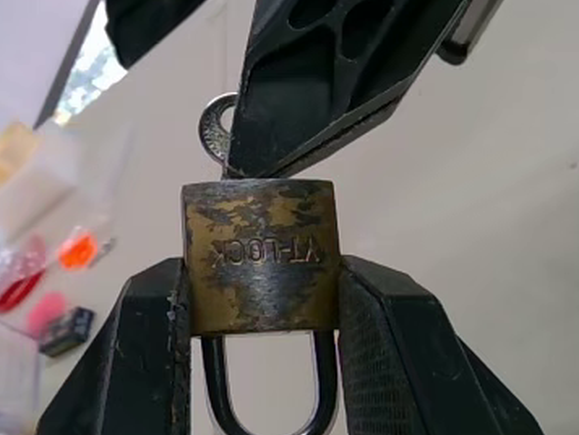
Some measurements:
1. Please give distance of the brass padlock @ (261,254) from the key @ (218,130).
2.5cm
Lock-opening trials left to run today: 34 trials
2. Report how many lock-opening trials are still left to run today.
34 trials
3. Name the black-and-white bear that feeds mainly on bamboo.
The giant panda
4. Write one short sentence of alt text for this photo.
Black gripper fingers hold a worn brass padlock upside down above a pale surface, with blurred colourful items at the left.
5. What's the distance from my viewpoint to the key @ (218,130)?
11.2cm
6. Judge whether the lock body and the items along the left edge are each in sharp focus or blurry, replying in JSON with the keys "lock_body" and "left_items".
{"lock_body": "sharp", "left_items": "blurry"}
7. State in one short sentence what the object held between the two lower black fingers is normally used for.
It is used to fasten things such as doors, gates or lockers so they can't be opened without permission.
